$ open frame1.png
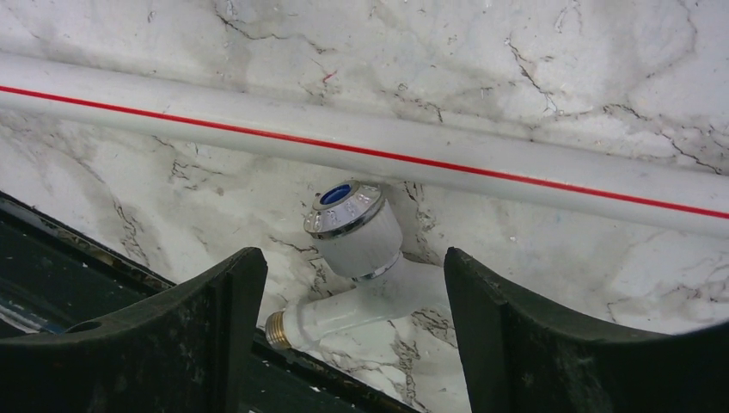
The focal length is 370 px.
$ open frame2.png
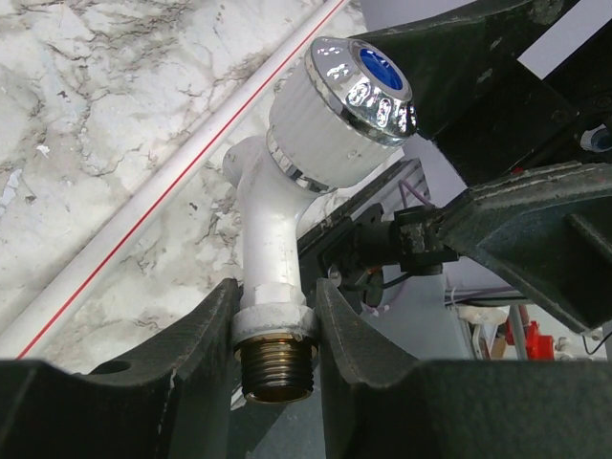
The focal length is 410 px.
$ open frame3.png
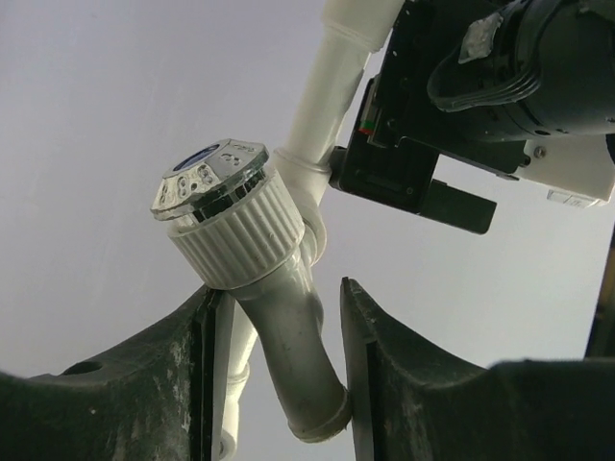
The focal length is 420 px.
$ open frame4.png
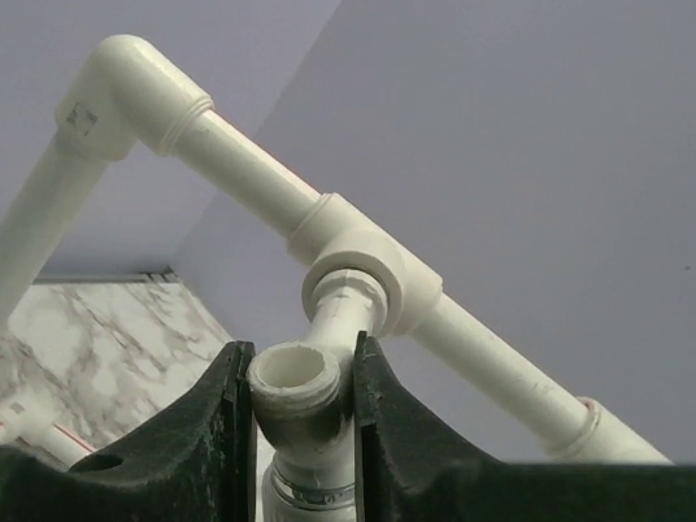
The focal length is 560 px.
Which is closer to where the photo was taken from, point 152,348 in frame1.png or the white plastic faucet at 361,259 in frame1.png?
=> Point 152,348 in frame1.png
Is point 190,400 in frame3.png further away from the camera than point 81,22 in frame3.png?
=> No
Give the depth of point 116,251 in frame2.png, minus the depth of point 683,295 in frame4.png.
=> -31.7cm
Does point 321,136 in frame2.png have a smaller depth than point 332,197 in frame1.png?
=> Yes
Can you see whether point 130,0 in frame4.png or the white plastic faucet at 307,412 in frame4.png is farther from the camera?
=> Point 130,0 in frame4.png
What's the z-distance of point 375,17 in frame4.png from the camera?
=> 77.7cm
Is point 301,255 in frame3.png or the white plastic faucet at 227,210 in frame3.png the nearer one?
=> The white plastic faucet at 227,210 in frame3.png
